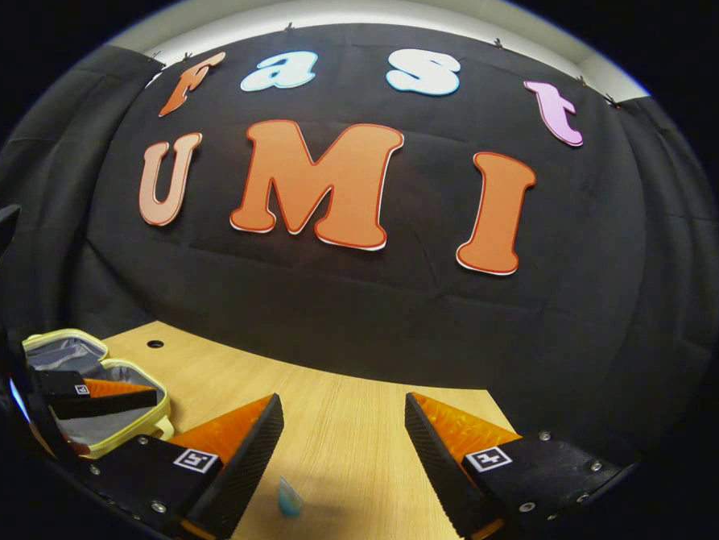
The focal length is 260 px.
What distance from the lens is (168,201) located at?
54.1cm

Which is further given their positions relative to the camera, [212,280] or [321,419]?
[212,280]

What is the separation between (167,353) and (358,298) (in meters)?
0.558

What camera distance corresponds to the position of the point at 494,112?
0.438m

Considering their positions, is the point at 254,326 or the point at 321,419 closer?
the point at 321,419

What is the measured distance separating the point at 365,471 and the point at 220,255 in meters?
0.614

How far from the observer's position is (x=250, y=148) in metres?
0.504

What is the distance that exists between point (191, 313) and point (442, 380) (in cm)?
74.2

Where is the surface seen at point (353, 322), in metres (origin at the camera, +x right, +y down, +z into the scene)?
(-0.012, 0.136, 0.573)

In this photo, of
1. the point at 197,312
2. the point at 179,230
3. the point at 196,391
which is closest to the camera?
the point at 196,391

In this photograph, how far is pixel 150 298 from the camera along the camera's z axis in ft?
2.045

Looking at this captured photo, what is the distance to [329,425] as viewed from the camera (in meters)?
0.425

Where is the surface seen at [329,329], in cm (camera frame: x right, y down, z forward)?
(-6.9, 15.8, 58.6)

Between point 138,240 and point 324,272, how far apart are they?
0.627 metres

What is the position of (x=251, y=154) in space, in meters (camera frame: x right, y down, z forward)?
(-0.245, -0.311, 0.506)

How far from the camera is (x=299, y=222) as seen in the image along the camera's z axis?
519 millimetres

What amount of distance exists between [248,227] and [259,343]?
35.1 cm

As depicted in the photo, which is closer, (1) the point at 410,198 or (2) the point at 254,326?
(1) the point at 410,198

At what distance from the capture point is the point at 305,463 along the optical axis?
1.000 ft

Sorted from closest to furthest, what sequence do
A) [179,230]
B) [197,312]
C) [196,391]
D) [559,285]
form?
[196,391], [559,285], [179,230], [197,312]

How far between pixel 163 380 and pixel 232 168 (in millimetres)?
599

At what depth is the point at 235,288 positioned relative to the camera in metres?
0.584

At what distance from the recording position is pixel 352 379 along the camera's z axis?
0.621 m
